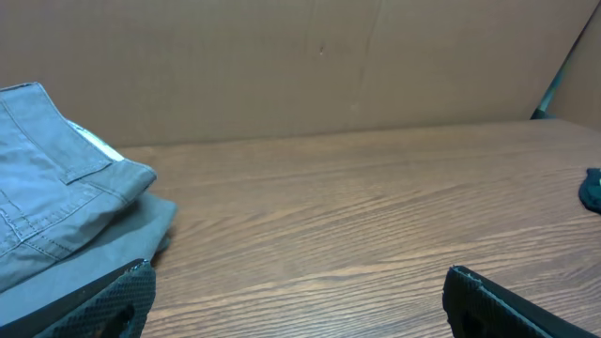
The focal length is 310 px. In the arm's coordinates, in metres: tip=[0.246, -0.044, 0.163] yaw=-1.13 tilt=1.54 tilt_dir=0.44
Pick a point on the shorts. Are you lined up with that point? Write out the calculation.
Shorts: pixel (68, 197)
Where the gripper would land if lowered vertically: below the picture
Offset right in the picture ≈ -0.192 m
Offset up in the picture ≈ 0.145 m
Picture right, in the arm's axes = (cos(yaw), sin(yaw)) = (cos(-1.13), sin(-1.13)) = (0.427, -0.904)
Picture up, in the arm's axes = (-sin(yaw), cos(yaw)) = (0.904, 0.427)
Move = offset right × picture right + offset up × picture up = -0.192 × (0.427, -0.904) + 0.145 × (0.904, 0.427) = (0.049, 0.235) m
Target = tip + move = (0.246, -0.044) + (0.049, 0.235) = (0.295, 0.191) m
Length of the move = √(0.049² + 0.235²) = 0.240 m
Lined up (within 0.02 m)? 0.240 ≥ 0.02, so no
